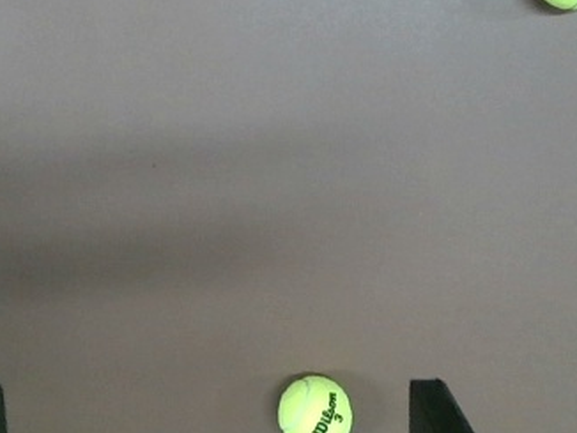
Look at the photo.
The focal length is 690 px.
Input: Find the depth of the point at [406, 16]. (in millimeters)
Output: 599
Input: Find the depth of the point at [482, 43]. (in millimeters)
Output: 604
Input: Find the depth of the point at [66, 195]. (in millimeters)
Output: 649
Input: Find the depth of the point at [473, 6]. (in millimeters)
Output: 596
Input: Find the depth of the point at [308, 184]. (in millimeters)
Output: 642
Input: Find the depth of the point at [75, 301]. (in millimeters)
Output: 678
